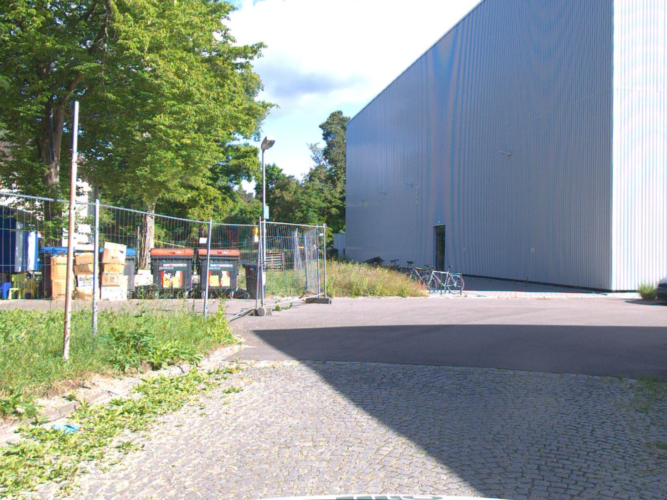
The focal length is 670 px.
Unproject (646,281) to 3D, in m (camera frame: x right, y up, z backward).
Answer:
(10.40, -1.01, -22.08)

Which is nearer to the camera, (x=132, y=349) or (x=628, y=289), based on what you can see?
(x=132, y=349)

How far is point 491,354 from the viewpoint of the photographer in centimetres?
953

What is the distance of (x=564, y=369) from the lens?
8.54 meters

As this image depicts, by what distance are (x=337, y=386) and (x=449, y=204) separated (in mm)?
34873

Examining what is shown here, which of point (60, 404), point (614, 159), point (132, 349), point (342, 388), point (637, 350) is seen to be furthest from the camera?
point (614, 159)

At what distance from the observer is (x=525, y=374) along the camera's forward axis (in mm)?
8069

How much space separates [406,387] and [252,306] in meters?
10.0

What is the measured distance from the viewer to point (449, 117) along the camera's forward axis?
1624 inches

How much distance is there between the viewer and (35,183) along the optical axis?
20.1 m

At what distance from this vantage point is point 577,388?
7.35m

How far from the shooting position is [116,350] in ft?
26.3

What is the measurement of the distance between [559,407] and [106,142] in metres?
19.3

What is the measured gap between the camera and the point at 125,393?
7233 mm

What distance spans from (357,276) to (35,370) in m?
15.7

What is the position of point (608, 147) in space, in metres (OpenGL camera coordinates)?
(10.22, 3.61, -24.68)

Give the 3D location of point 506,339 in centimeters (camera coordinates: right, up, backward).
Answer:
(293, -145, -1131)

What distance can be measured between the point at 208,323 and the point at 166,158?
14599 mm

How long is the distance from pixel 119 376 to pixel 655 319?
12.6 meters

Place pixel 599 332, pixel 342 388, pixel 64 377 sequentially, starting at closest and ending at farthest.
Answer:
pixel 64 377 → pixel 342 388 → pixel 599 332

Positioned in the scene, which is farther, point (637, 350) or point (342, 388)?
point (637, 350)

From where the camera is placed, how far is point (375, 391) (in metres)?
7.19

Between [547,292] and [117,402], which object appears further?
[547,292]
